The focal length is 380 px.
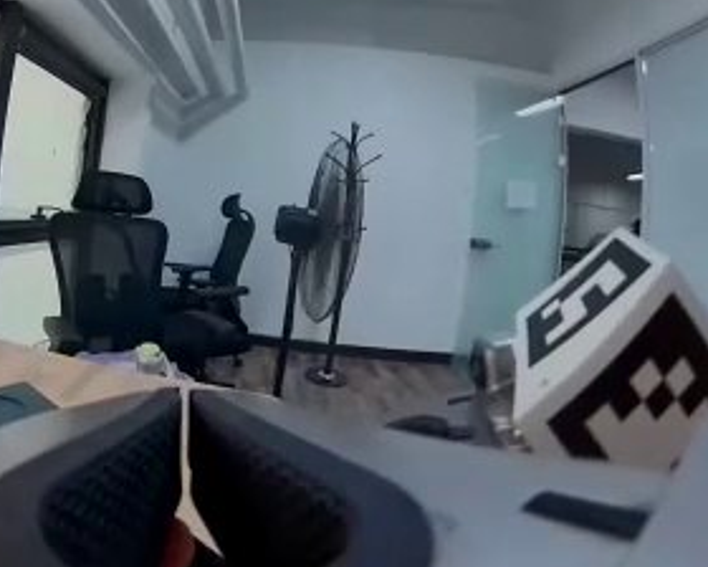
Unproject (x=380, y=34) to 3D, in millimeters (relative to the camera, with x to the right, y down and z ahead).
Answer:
(372, -2053, 2973)

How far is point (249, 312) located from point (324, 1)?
2735mm

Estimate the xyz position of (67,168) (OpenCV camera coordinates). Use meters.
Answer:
(-1.445, -0.570, 1.520)

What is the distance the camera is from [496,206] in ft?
11.148

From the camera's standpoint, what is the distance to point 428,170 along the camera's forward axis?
3208 mm

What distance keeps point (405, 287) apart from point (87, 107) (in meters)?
2.695

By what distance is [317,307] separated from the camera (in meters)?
1.680

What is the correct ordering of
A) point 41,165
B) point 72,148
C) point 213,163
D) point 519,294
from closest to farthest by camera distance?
1. point 41,165
2. point 72,148
3. point 213,163
4. point 519,294

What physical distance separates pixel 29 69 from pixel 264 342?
259.6 centimetres

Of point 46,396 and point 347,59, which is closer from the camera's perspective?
point 46,396

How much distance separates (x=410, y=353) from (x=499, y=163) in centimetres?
172.6

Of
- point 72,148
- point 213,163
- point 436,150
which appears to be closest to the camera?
point 72,148

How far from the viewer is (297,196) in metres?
2.978

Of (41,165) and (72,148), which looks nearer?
(41,165)

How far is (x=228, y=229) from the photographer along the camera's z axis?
2709mm

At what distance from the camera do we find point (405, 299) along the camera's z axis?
10.872 feet

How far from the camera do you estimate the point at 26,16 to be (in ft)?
2.779

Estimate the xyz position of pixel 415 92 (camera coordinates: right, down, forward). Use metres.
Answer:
(0.600, -1.533, 3.104)

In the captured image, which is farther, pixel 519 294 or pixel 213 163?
pixel 519 294

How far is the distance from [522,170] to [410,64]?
1.311 meters

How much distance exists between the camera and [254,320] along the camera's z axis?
3.059 metres

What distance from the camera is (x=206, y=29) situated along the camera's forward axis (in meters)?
1.636

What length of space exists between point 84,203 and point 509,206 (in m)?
3.266
